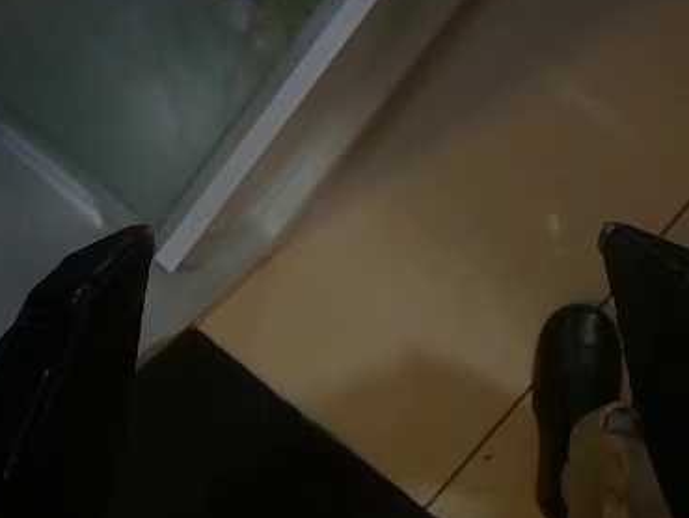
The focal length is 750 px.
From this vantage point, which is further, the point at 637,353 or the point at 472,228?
the point at 472,228

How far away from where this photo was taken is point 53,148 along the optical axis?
454 millimetres

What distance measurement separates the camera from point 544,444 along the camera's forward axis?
2.217ft

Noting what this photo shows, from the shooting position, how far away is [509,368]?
2.217ft

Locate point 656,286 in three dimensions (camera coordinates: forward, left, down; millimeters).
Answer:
(97, -40, 3)

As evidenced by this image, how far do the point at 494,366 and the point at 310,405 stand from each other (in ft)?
0.555

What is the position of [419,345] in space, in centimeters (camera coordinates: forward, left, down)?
(67.7, -6.7, 7.6)

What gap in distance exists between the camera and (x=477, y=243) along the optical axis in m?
0.654

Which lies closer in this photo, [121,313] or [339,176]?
[121,313]

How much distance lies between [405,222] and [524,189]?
4.16 inches

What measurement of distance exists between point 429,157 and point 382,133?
45 mm

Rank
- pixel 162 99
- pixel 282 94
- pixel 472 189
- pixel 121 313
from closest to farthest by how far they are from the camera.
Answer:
pixel 121 313, pixel 282 94, pixel 162 99, pixel 472 189

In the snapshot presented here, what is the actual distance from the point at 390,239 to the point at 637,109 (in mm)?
235

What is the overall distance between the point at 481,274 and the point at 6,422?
1.993 feet

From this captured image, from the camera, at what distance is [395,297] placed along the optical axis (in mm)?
668

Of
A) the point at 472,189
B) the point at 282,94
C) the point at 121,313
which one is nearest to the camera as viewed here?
the point at 121,313

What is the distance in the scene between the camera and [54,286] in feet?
0.286

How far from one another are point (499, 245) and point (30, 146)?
1.279 feet

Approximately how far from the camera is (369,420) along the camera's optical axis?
2.276 ft

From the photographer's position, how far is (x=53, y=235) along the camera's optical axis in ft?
1.300

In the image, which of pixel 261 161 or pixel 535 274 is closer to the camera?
pixel 261 161

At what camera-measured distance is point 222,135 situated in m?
0.408

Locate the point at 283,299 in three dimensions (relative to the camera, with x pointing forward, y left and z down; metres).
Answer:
(0.674, 0.054, 0.035)
